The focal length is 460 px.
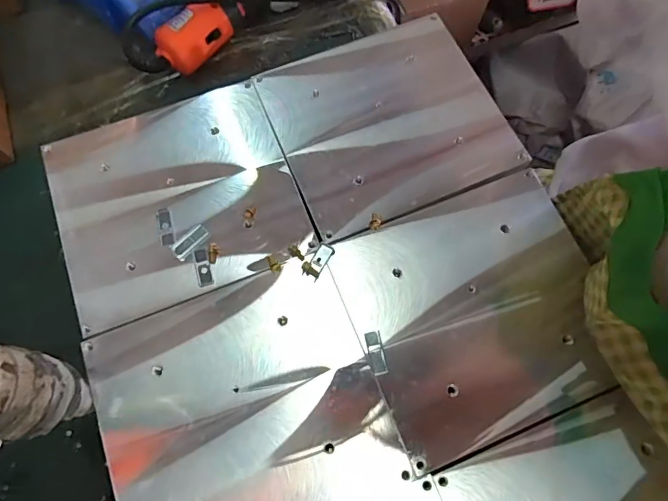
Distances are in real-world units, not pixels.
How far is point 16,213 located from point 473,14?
2.582 feet

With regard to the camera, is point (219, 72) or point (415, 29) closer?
point (415, 29)

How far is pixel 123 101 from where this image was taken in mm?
418

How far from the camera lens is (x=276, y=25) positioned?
442 millimetres

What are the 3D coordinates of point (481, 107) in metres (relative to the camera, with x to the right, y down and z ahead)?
(0.108, -0.105, 0.333)

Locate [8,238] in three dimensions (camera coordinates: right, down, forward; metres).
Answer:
(-0.260, -0.010, 0.380)

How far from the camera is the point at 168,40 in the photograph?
0.394 m

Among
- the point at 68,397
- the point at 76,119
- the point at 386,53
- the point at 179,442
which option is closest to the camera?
the point at 68,397

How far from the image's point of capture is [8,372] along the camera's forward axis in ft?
0.682

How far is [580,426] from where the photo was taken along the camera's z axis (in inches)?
10.48

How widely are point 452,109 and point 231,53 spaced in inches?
8.69

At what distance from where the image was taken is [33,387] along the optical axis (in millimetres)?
220

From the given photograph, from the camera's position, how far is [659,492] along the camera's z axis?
25.2 centimetres

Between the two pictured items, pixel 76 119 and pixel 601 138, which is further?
pixel 76 119

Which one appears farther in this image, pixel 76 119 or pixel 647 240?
pixel 76 119

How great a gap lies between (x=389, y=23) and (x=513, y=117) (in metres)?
0.766

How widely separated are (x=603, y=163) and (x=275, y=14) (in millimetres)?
319

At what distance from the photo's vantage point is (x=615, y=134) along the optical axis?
0.977 feet

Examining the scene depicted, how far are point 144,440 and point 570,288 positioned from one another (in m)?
0.294

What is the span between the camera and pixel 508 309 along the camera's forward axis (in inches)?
11.52

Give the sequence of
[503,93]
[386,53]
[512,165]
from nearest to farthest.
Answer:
[512,165] → [386,53] → [503,93]

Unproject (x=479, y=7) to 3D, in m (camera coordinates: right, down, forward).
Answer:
(0.262, -0.435, 0.819)
